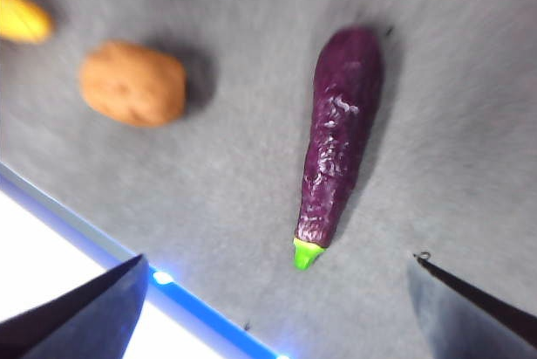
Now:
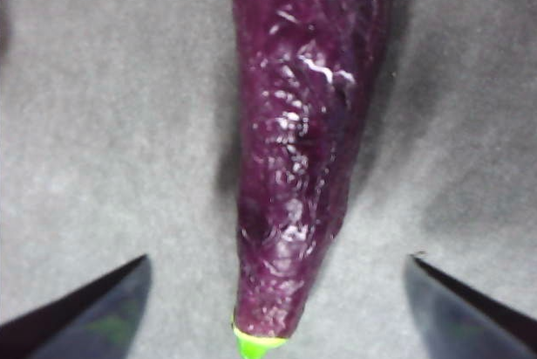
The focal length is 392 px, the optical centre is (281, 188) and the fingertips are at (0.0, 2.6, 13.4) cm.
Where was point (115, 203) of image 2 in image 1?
[244, 176]
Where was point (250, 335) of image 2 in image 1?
[302, 241]
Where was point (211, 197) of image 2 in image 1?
[292, 176]
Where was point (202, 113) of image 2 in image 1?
[294, 131]
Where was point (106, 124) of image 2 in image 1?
[249, 135]
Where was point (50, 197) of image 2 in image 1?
[212, 171]
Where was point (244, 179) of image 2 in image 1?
[308, 151]
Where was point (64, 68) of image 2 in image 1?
[236, 108]
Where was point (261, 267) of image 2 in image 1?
[312, 196]
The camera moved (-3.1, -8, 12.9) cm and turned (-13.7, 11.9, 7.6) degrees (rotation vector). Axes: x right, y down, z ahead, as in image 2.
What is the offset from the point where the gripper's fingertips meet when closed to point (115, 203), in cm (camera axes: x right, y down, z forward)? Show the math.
Match in image 1: (244, 176)
Lens distortion: small
Corrected for the turn = (244, 176) rotated by (13.7, -11.9, -7.6) degrees = (148, 88)
Disparity in y = 88 − 203 = -115 px
Pixels from centre = 88 − 188 = -100 px
Depth = (focal length × move down − pixels from centre × move ahead) ÷ disparity = (392 × (-8) − (-100) × 12.9) ÷ (-115) = (-3136 − (-1290)) ÷ (-115) = -1846 ÷ (-115) = 16.1 cm
Right of the camera = (x − centre x) × depth ÷ focal length = (115 − 281) × 16.1 ÷ 392 = -6.8 cm
Down from the camera = (y − centre y) × depth ÷ focal length = (203 − 188) × 16.1 ÷ 392 = 0.6 cm
Offset = (right, down, depth) − fingertips = (-6.8, 0.6, 16.1) − (0.0, 2.6, 13.4) = (-6.8, -2.0, 2.7) cm
Between the fingers? no
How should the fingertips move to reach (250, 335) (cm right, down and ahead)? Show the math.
Match in image 1: (302, 241)
Lens distortion: small
Corrected for the turn = (302, 241) rotated by (13.7, -11.9, -7.6) degrees = (221, 149)
Disparity in y = 149 − 335 = -186 px
Pixels from centre = 149 − 188 = -39 px
Depth = (focal length × move down − pixels from centre × move ahead) ÷ disparity = (392 × (-8) − (-39) × 12.9) ÷ (-186) = (-3136 − (-503.1)) ÷ (-186) = -2632.9 ÷ (-186) = 14.2 cm
Right of the camera = (x − centre x) × depth ÷ focal length = (250 − 281) × 14.2 ÷ 392 = -1.1 cm
Down from the camera = (y − centre y) × depth ÷ focal length = (335 − 188) × 14.2 ÷ 392 = 5.3 cm
Offset = (right, down, depth) − fingertips = (-1.1, 5.3, 14.2) − (0.0, 2.6, 13.4) = (-1.1, 2.7, 0.8) cm
Between the fingers? no
